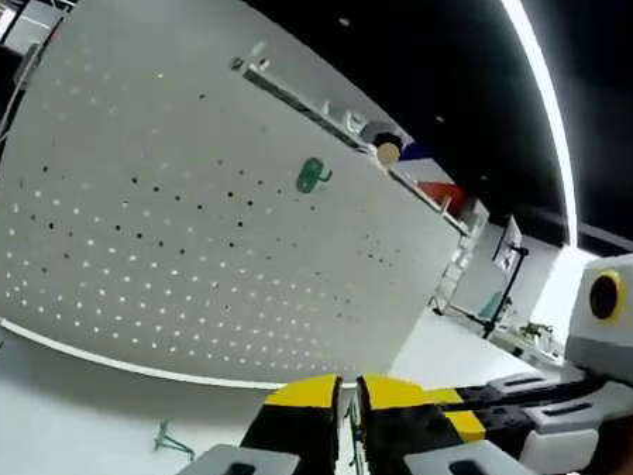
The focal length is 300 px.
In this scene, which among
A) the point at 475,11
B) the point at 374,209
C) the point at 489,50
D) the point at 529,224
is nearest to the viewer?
the point at 374,209

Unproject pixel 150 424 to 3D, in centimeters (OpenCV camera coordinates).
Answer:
(-18.7, 20.2, 24.1)

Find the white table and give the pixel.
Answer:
(62, 451)

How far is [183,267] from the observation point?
309 millimetres

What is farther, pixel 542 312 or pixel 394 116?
pixel 542 312

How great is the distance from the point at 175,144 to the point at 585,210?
4782mm

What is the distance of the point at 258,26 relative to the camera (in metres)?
2.349

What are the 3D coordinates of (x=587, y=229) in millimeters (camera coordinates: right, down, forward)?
(4118, -121, 3174)

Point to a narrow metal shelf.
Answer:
(303, 107)

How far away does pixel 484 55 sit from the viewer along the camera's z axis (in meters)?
1.939

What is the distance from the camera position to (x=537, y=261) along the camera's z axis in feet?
13.258

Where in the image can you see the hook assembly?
(353, 440)

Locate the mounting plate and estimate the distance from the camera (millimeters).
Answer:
(203,226), 308 millimeters

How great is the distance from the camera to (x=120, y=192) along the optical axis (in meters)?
0.251

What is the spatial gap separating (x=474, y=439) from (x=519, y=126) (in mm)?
3397

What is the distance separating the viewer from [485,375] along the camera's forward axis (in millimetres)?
912

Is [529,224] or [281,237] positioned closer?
[281,237]

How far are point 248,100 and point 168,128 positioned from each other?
0.089 metres

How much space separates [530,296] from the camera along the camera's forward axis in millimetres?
3892

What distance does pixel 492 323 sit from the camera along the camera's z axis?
1805 millimetres

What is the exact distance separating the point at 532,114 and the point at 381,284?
2967mm
